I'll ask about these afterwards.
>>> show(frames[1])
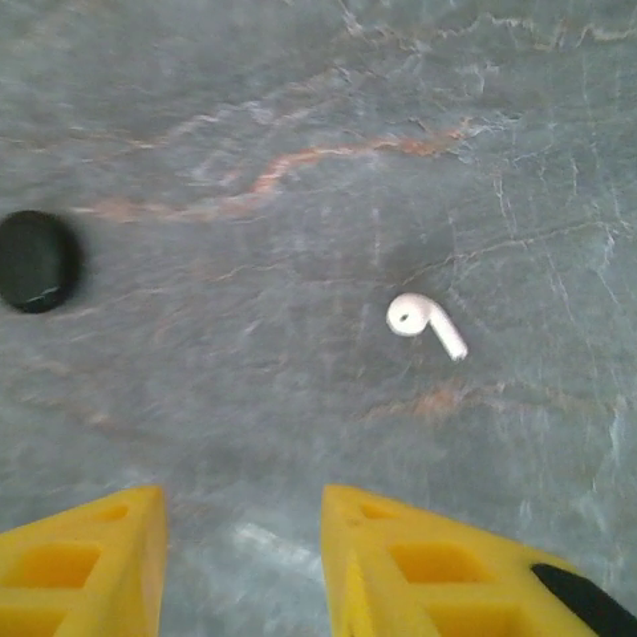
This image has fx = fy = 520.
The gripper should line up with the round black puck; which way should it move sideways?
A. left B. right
A
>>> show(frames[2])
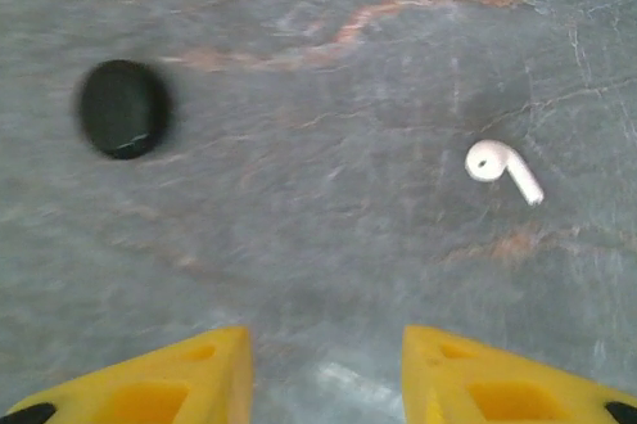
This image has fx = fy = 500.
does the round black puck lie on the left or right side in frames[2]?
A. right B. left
B
